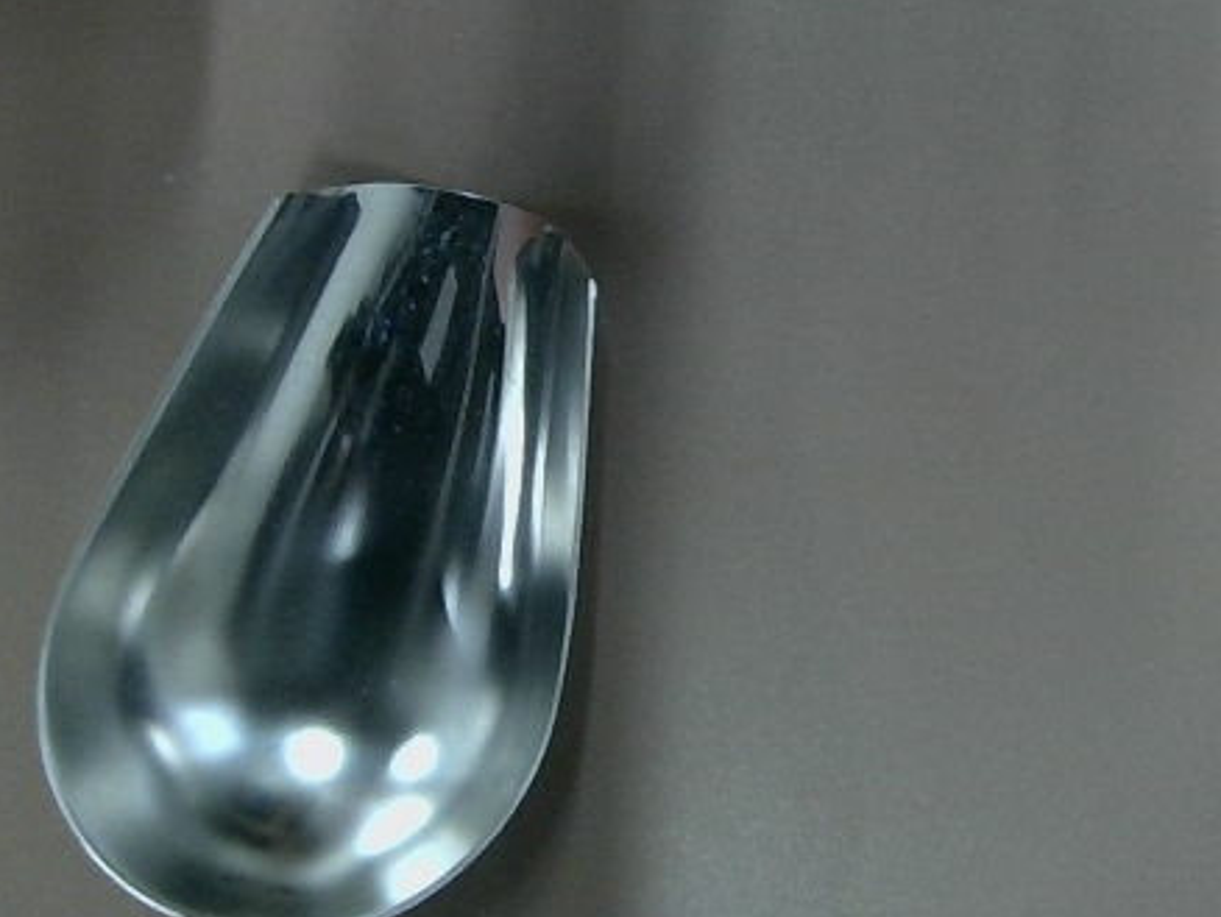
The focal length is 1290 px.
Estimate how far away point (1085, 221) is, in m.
0.286
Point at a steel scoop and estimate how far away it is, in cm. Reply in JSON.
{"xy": [308, 642], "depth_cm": 25.9}
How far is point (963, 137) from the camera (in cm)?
28.6
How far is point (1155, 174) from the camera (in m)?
0.287
